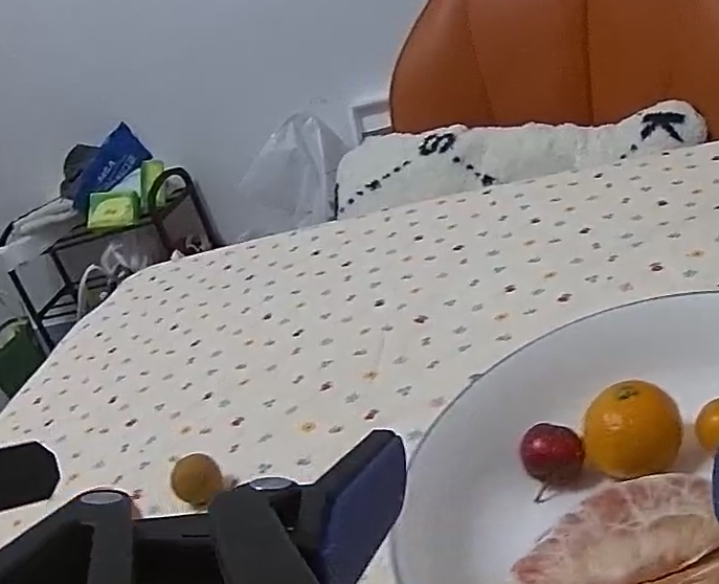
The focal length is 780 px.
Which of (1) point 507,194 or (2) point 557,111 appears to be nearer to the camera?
(1) point 507,194

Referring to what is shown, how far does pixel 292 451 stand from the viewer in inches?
15.90

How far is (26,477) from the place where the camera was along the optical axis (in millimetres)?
235

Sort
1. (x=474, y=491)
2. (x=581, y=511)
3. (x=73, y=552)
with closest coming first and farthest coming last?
1. (x=73, y=552)
2. (x=581, y=511)
3. (x=474, y=491)

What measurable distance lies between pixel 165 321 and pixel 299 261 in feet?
0.390

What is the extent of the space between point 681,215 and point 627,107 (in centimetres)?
40.5

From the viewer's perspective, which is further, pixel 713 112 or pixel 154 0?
pixel 154 0

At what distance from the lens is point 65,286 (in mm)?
2272

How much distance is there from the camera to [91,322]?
666mm

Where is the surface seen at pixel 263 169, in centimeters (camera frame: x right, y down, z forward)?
(-22.5, -27.5, 176.4)

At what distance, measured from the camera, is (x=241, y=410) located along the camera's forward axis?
0.455 metres

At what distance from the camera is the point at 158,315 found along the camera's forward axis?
62.9 cm

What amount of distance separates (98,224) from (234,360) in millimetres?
1645

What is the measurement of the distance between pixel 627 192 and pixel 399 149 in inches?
17.84

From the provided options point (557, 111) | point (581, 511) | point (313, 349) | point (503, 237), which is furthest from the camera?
point (557, 111)

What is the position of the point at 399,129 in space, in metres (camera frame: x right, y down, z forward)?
(0.047, -0.205, 0.975)

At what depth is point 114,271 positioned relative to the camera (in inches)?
79.67

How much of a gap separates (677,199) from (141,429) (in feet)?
1.249

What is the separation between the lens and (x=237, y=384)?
485 millimetres

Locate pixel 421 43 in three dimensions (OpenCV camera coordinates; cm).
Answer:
(7.0, -31.2, 95.2)

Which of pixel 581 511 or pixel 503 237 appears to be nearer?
pixel 581 511

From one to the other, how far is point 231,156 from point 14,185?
2.695 ft

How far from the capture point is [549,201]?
21.89 inches
